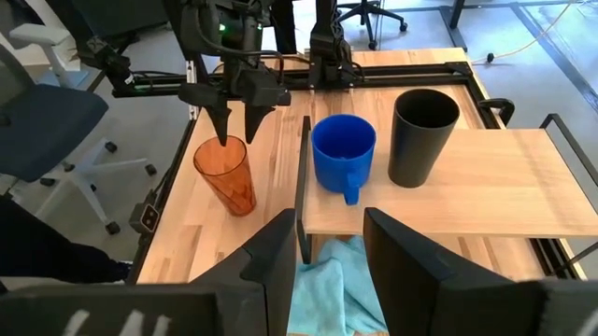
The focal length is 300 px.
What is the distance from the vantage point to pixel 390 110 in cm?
78.3

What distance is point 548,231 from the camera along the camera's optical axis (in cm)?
39.8

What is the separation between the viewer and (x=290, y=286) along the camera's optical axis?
8.7 centimetres

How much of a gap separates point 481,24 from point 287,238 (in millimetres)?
3178

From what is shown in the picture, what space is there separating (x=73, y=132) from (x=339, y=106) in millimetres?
1243

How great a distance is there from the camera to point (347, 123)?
1.442 feet

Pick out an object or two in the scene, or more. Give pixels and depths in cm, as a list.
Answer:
- tumbler [227, 175]: 49.7 cm

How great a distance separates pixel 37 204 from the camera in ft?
5.605

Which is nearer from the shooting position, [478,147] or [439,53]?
[478,147]

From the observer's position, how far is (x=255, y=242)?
0.076m

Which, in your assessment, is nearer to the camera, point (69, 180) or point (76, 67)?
point (69, 180)

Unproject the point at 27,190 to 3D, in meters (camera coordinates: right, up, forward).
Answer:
(-1.644, -0.131, 1.780)

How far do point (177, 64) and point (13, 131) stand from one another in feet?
5.031

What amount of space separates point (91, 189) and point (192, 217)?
1.303 metres

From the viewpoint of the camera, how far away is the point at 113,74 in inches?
33.51

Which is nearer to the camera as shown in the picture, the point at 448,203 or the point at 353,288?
the point at 448,203

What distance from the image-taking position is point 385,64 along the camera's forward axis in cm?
90.9

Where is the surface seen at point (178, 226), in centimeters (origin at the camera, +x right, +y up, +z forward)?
(-25.5, -11.7, 61.4)
